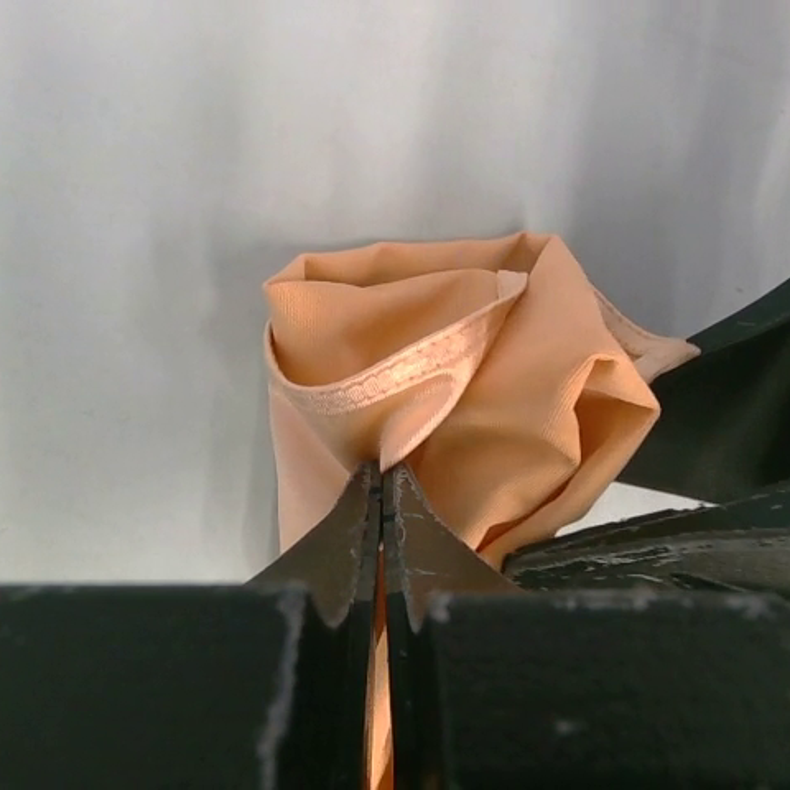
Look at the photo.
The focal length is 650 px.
The approach-axis offset between the TCP and the cloth at (473, 362) is one centimetre.
Lining my fingers up with the cloth at (473, 362) takes a sideways move of two centimetres right.
